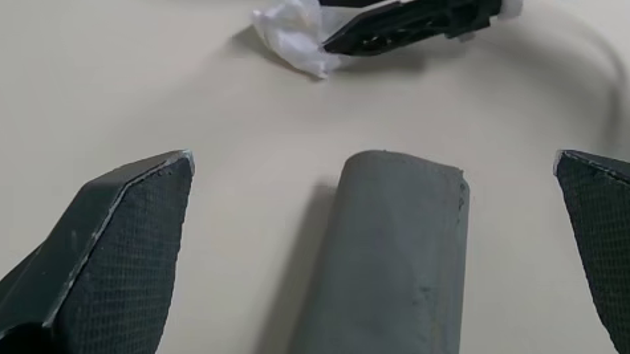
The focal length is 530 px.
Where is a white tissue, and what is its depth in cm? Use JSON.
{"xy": [296, 25], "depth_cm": 31.0}
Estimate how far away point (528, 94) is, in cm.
32.2
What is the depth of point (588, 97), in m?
0.326
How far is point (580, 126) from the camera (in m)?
0.306
